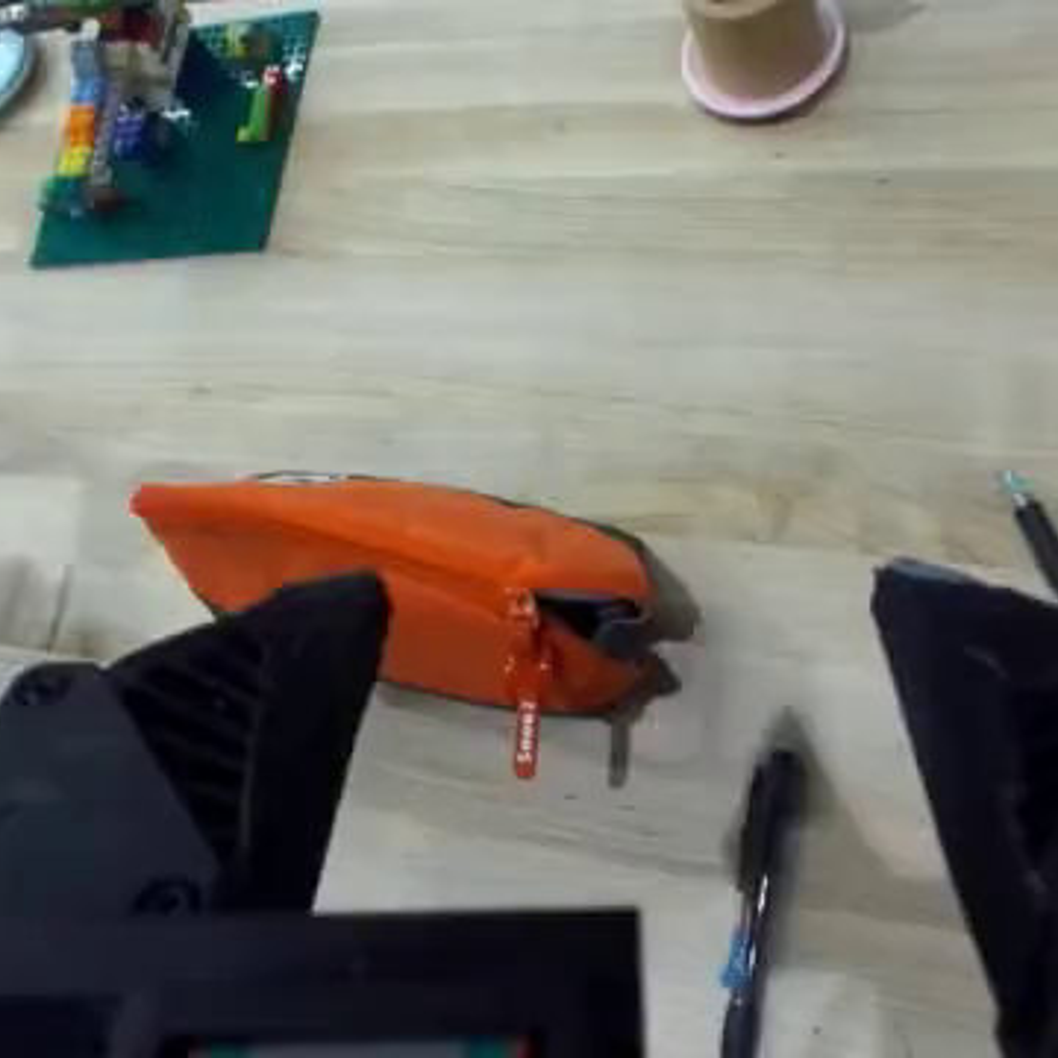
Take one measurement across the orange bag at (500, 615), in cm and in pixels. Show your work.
True size: about 17.1 cm
Opposite edges: (253, 479), (634, 689)
Size in pixels = sqrt((634 - 253)^2 + (689 - 479)^2) = 435 px
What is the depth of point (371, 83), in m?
0.60
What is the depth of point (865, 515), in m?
0.44
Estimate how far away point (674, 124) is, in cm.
53.4
